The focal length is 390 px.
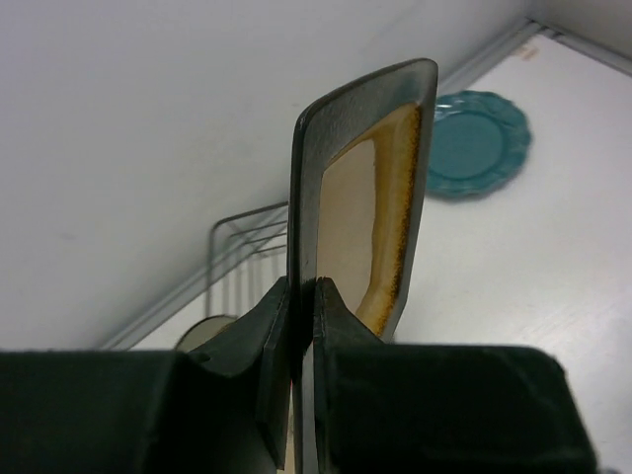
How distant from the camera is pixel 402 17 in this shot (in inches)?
23.19

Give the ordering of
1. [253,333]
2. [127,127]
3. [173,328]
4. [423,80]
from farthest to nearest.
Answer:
[173,328], [127,127], [423,80], [253,333]

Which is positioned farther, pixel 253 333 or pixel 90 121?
pixel 90 121

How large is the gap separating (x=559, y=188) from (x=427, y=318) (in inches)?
10.59

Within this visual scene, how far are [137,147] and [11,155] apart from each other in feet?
0.457

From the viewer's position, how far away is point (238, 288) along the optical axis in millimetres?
654

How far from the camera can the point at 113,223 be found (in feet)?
1.908

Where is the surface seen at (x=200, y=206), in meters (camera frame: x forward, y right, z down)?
(0.644, -0.196, -0.059)

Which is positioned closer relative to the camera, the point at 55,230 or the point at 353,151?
the point at 353,151

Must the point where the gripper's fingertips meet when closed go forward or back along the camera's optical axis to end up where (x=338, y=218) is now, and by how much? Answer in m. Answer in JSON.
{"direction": "forward", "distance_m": 0.034}

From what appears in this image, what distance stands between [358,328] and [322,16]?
21.45 inches

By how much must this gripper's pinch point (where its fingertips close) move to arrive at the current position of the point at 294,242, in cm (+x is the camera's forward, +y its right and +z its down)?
(-2.3, -0.2, -1.6)

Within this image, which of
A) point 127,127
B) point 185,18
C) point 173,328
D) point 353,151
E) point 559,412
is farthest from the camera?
point 173,328

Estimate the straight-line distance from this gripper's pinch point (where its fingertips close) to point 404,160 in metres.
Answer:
0.120

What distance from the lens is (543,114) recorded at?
1.987ft

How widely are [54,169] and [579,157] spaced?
722 millimetres

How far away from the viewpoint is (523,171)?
0.578 m

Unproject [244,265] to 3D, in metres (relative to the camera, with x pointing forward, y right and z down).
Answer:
(0.671, -0.129, 0.040)

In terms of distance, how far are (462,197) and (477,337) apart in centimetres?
21.4

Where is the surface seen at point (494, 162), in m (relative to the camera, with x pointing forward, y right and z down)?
(0.591, 0.271, -0.122)

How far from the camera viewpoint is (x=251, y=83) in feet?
1.774

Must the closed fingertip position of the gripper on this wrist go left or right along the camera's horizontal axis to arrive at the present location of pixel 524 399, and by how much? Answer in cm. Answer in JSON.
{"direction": "right", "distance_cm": 2.3}

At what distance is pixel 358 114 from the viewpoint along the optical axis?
0.515ft

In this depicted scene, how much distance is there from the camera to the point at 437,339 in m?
0.520

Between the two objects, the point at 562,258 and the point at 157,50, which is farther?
the point at 562,258

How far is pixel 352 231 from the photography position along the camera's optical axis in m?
0.208

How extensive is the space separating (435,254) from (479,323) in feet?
0.377
